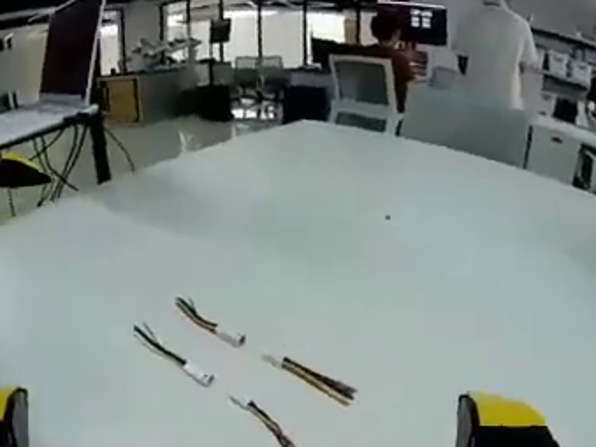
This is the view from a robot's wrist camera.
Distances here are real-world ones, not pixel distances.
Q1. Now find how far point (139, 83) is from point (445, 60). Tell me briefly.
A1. distance from point (445, 60) to point (139, 83) is roughly 365.1cm

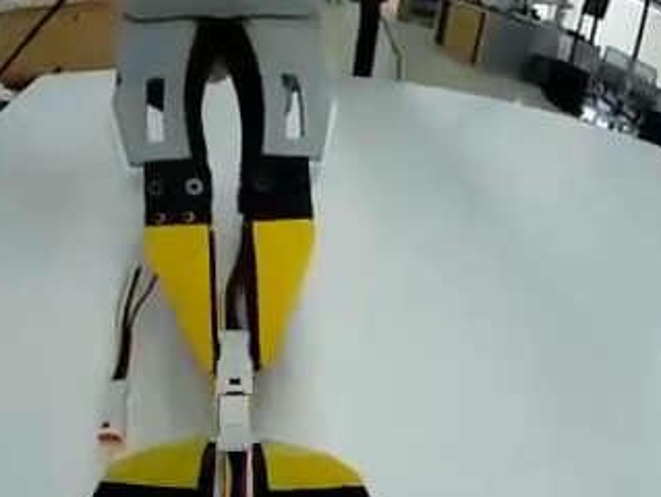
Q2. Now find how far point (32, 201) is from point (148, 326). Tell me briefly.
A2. distance from point (148, 326) to point (32, 201) is roughly 14.5cm

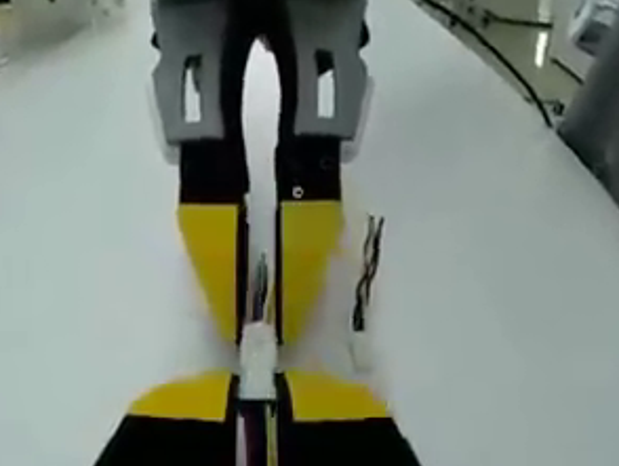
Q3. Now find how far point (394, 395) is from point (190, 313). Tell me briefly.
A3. distance from point (190, 313) to point (394, 395) is roughly 9.9cm

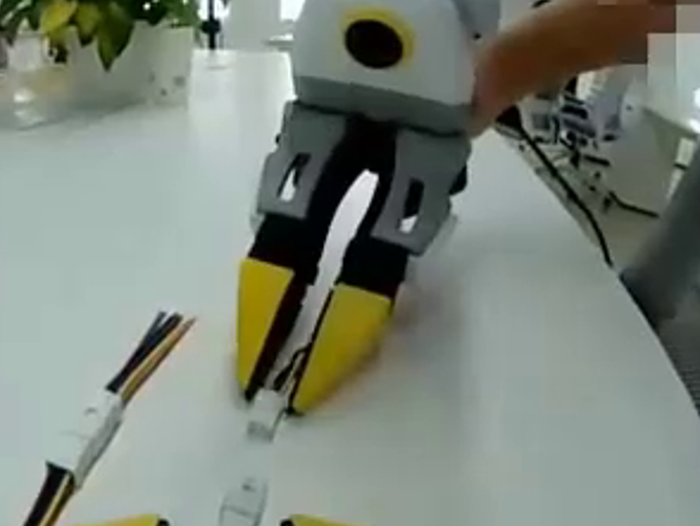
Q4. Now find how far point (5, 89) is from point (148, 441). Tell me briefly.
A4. distance from point (148, 441) to point (5, 89) is roughly 65.6cm

